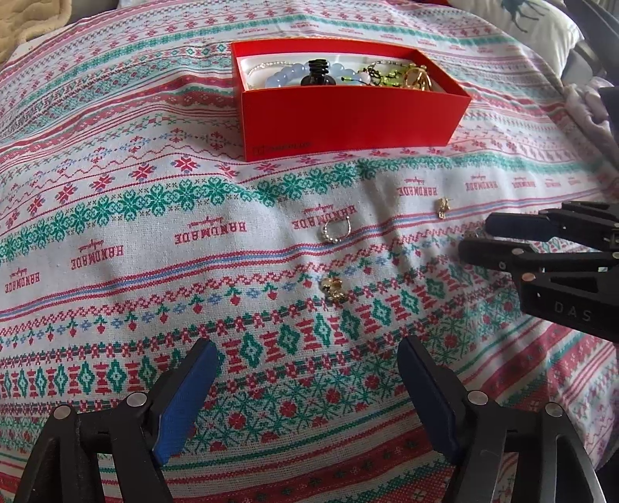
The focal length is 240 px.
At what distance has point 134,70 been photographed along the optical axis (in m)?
0.206

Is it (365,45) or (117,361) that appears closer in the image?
(117,361)

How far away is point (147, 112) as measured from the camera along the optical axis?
180 millimetres

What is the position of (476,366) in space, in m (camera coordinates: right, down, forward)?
(0.090, 0.058, 0.127)

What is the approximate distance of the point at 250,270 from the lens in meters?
0.148

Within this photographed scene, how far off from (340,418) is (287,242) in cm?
9.9

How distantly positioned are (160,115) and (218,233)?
121mm

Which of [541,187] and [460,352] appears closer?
[460,352]

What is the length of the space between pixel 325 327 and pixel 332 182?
0.314ft

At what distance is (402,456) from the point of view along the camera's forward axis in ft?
0.343

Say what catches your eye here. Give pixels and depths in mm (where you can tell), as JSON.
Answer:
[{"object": "red box", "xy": [347, 116], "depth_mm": 177}, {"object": "gold stud", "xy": [442, 207], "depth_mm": 189}, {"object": "silver hoop", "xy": [336, 231]}, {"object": "gold earring", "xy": [334, 289], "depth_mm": 154}]

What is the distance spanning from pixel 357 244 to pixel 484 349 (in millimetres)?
99

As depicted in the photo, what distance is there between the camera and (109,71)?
0.201 metres

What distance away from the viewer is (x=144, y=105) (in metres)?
0.184

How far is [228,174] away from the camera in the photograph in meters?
0.177

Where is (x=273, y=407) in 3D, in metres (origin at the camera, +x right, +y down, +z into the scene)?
(-0.016, 0.065, 0.113)

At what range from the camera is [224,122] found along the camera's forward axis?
0.672 feet

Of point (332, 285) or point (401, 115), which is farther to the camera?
point (401, 115)
